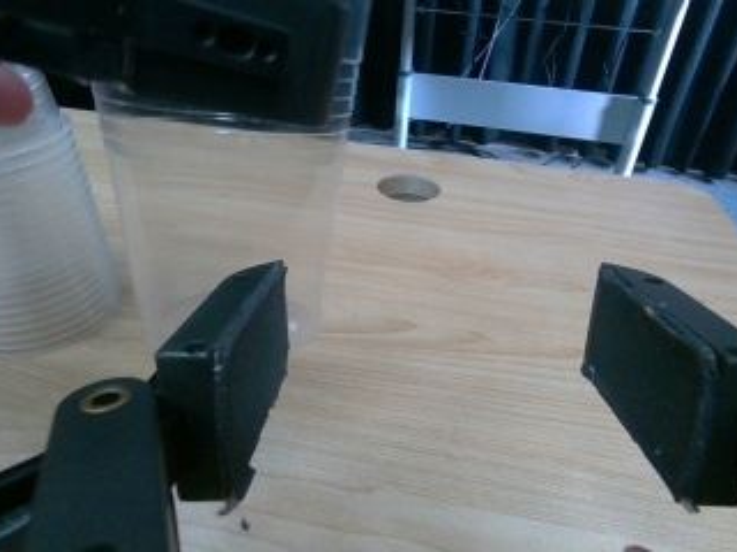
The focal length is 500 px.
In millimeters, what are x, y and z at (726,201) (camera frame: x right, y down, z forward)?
(1323, -277, 1783)

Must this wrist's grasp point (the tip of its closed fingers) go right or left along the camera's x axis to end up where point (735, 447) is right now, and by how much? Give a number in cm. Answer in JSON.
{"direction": "right", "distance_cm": 3.7}

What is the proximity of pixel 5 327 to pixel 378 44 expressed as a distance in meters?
2.084

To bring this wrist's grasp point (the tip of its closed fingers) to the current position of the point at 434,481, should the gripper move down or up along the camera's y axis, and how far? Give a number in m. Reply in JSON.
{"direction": "down", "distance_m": 0.070}

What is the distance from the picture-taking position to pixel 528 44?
72.65 inches

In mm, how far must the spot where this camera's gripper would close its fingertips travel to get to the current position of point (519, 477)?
111

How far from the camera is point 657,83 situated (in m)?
1.399

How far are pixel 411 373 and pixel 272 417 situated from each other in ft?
0.210

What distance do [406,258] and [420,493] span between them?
15.8 centimetres

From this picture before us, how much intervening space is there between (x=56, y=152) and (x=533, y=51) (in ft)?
6.470

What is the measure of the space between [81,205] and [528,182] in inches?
12.73

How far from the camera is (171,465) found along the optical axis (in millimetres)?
66

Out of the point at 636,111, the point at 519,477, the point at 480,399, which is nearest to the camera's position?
the point at 519,477

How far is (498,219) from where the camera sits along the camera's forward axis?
0.356 m

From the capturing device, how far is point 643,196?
40.0 centimetres

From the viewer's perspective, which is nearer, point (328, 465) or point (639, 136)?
point (328, 465)

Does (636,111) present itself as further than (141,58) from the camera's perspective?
Yes

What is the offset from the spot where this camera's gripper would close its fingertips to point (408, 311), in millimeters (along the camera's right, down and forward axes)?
(8, 13, 155)

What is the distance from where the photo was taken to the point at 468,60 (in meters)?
1.926

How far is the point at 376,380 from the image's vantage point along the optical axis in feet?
0.737

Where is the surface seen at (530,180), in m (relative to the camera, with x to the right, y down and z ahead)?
(0.138, -0.081, 0.418)

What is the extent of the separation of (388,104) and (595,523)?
7.129 ft

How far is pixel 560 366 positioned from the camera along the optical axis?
23.6cm

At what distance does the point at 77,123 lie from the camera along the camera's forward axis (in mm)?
485

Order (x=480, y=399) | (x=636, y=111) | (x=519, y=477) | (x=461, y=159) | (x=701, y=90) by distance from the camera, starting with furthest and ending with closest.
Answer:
1. (x=701, y=90)
2. (x=636, y=111)
3. (x=461, y=159)
4. (x=480, y=399)
5. (x=519, y=477)

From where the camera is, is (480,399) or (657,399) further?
(480,399)

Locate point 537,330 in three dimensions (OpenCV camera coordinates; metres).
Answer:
(0.088, 0.028, 0.257)
